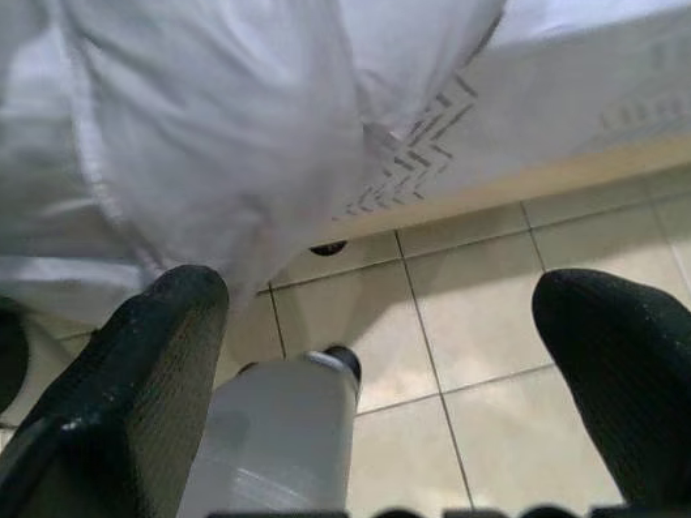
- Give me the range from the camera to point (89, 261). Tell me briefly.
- Maybe 32.3cm.
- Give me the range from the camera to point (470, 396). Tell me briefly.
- Maybe 64.3cm.
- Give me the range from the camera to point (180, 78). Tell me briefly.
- Maybe 20.4cm.
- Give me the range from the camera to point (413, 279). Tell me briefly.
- Maybe 67.7cm.
